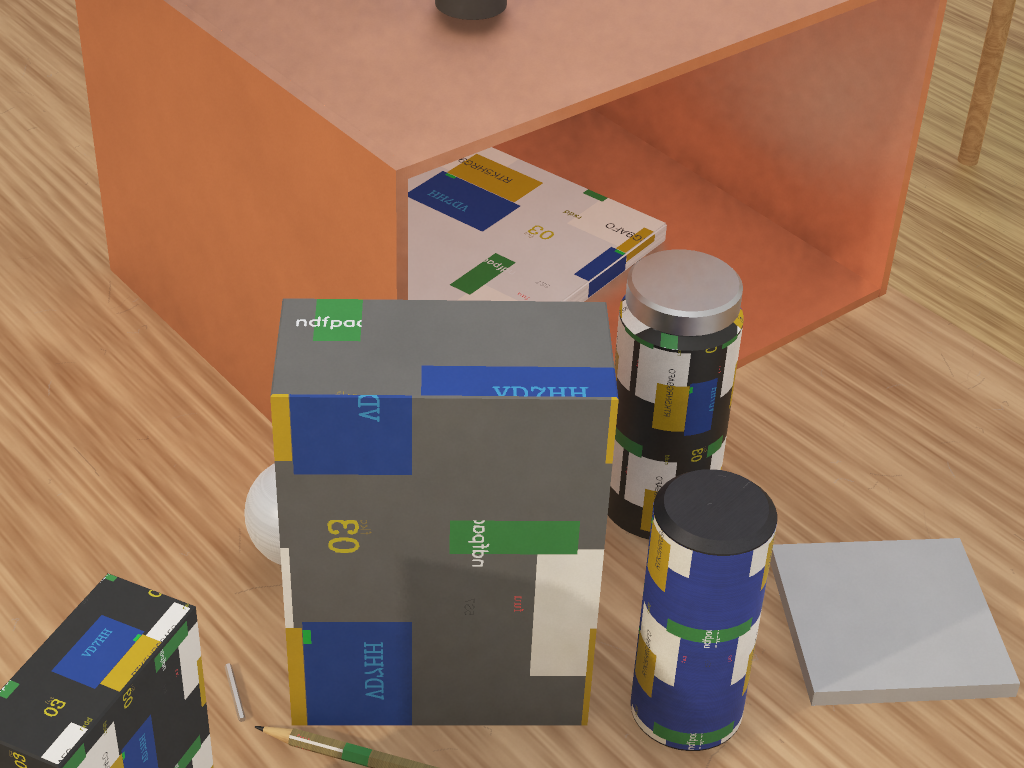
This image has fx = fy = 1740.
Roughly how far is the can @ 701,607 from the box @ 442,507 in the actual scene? 5 in
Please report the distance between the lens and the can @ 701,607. 29 in
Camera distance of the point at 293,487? 28 in
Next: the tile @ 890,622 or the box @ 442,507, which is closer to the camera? the box
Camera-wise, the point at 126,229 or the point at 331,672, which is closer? the point at 331,672
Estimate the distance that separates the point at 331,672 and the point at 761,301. 16 in
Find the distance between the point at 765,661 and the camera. 34 in
